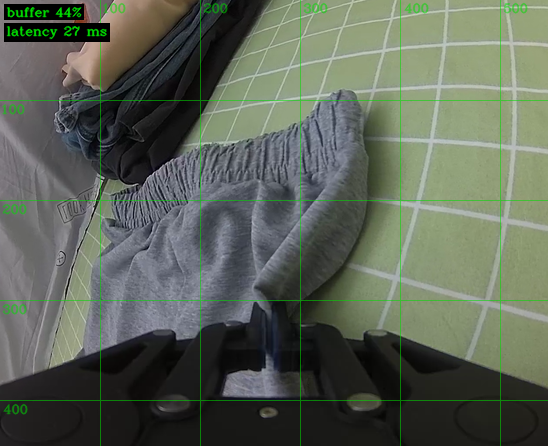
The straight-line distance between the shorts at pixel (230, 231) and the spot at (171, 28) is 27.6 cm.
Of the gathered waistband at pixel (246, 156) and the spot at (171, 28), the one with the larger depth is the spot at (171, 28).
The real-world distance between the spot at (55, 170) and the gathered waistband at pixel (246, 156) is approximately 44.2 cm.
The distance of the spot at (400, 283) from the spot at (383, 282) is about 0.9 cm.
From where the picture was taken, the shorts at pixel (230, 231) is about 19.6 cm away.
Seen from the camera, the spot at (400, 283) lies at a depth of 14.6 cm.
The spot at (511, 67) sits 13.2 cm from the camera.
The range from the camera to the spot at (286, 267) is 14.2 cm.
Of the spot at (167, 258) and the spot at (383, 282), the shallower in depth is the spot at (383, 282).
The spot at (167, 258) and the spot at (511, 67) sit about 28.3 cm from each other.
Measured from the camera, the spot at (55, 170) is 46.6 cm away.
